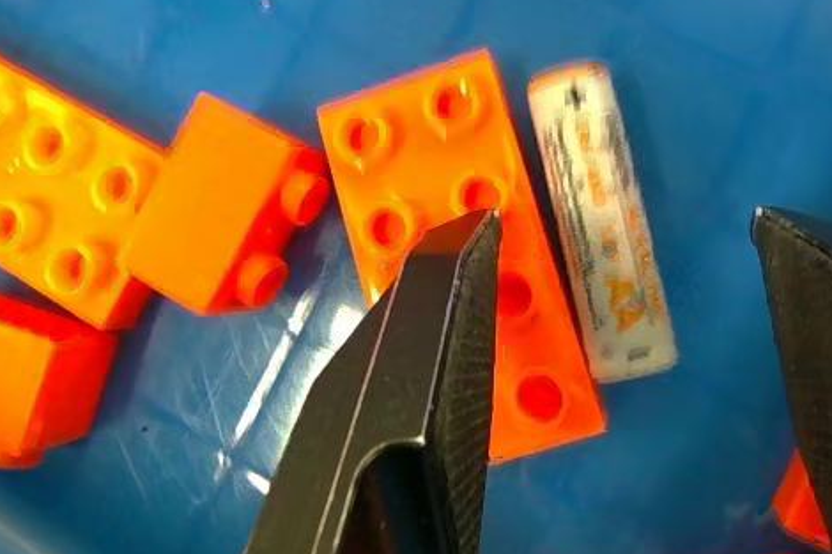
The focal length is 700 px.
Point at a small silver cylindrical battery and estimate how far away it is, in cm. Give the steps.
Location: (602, 218)
Edge pixels: (566, 67), (637, 378)
Apparent size = √((637 - 566)² + (378 - 67)²) = 319 px
Real size ≈ 5.1 cm
Depth = focal length × real size / apparent size = 700 × 5.1 / 319 = 11.2 cm
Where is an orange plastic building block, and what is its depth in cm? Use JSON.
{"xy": [431, 176], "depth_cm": 11.6}
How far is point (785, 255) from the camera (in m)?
0.094
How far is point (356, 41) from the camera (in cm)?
13.4
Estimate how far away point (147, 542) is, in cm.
12.6
